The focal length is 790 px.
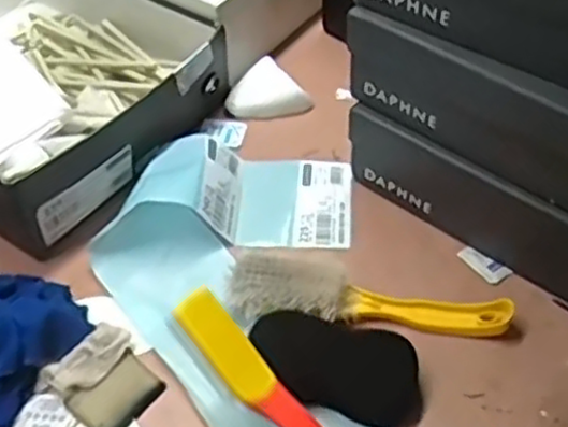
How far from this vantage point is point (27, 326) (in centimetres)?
60.3

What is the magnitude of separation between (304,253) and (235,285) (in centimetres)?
6.4

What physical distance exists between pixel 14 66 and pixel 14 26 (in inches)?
7.03

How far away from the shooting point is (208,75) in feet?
2.479

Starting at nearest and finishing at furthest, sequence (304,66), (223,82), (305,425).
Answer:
(305,425) → (223,82) → (304,66)

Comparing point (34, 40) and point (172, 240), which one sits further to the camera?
point (34, 40)

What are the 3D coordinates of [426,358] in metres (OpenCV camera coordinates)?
(0.112, 0.113, 0.616)

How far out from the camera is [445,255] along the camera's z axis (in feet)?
2.256

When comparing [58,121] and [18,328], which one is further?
[58,121]

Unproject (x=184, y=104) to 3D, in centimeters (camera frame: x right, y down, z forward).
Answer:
(-9.4, -10.3, 75.3)

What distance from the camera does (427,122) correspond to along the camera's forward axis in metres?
0.631

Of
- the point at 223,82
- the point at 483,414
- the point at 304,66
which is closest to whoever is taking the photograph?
the point at 483,414

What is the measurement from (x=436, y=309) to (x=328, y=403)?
4.71 inches

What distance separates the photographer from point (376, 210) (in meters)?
0.715

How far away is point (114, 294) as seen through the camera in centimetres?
67.0

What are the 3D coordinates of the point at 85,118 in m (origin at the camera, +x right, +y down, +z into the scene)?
(-0.182, -0.088, 0.743)

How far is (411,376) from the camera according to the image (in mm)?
595

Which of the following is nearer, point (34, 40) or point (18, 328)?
point (18, 328)

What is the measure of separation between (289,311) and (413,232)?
15.4 cm

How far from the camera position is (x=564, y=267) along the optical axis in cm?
64.2

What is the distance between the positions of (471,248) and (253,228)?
194 millimetres

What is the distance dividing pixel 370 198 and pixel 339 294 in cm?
12.8

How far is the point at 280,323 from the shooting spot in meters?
0.609
